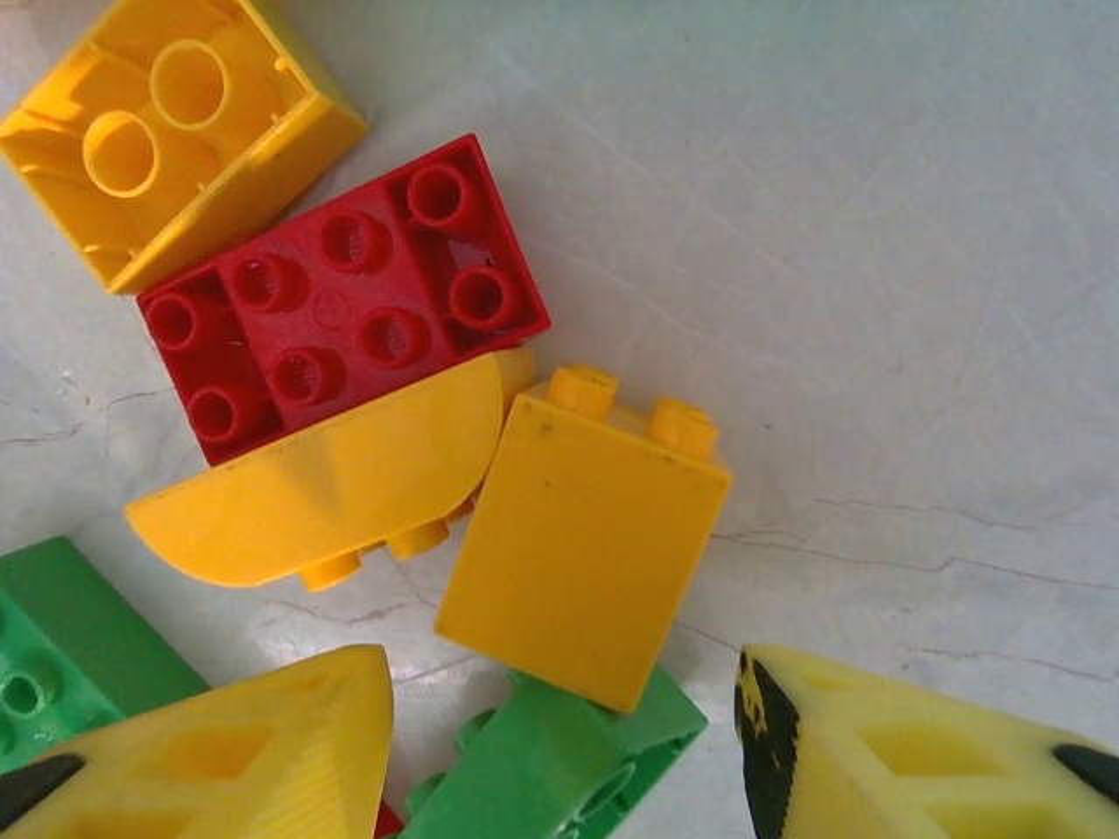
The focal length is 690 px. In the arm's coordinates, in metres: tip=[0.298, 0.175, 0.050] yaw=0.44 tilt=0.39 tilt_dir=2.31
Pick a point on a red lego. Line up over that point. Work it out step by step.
Red lego: pixel (397, 280)
Spot straight below the gripper: (567, 661)
Error right in the image ~ -0.027 m
Error up in the image ~ 0.056 m
Image right, in the arm's axes = (cos(yaw), sin(yaw)) = (cos(0.44), sin(0.44)) = (0.905, 0.426)
Image up, in the arm's axes = (-sin(yaw), cos(yaw)) = (-0.426, 0.905)
Move = error right * image right + error up * image up = -0.027 * (0.905, 0.426) + 0.056 * (-0.426, 0.905) = (-0.048, 0.039) m
New position = tip + move = (0.298, 0.175) + (-0.048, 0.039) = (0.250, 0.214) m
Length of the move = sqrt((-0.048)**2 + 0.039**2) = 0.062 m
Already lined up (within 0.02 m)? 0.062 >= 0.02, so no
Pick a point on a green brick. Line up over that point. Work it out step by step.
Green brick: pixel (88, 665)
Spot straight below the gripper: (567, 661)
Error right in the image ~ -0.092 m
Error up in the image ~ -0.012 m
Image right, in the arm's axes = (cos(yaw), sin(yaw)) = (cos(0.44), sin(0.44)) = (0.905, 0.426)
Image up, in the arm's axes = (-sin(yaw), cos(yaw)) = (-0.426, 0.905)
Move = error right * image right + error up * image up = -0.092 * (0.905, 0.426) + (-0.012) * (-0.426, 0.905) = (-0.078, -0.050) m
New position = tip + move = (0.298, 0.175) + (-0.078, -0.050) = (0.220, 0.125) m
Length of the move = sqrt((-0.078)**2 + (-0.050)**2) = 0.093 m
Already lined up (within 0.02 m)? 0.093 >= 0.02, so no
